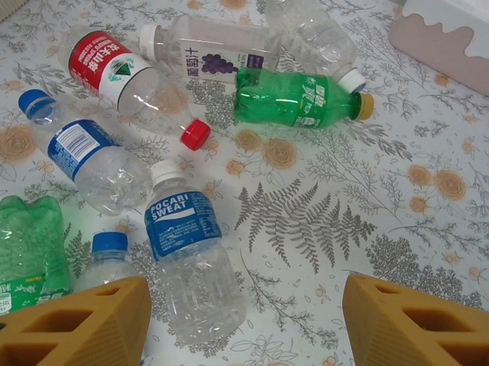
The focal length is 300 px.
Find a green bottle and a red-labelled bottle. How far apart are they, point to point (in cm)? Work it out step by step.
Green bottle: pixel (294, 99), depth ~ 31.8 cm
Red-labelled bottle: pixel (114, 72), depth ~ 29.6 cm
Offset across the image ~ 18.2 cm
Depth offset = 31.8 - 29.6 = 2.2 cm
Distance = sqrt(offset across the image**2 + depth offset**2) = sqrt(18.2**2 + 2.2**2) = 18.3 cm
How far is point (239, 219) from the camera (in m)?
0.324
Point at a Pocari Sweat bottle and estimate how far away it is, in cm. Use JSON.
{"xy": [187, 252], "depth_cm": 25.8}
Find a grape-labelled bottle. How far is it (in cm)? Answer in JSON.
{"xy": [221, 57], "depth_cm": 33.9}
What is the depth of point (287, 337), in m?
0.289
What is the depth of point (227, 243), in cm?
31.4
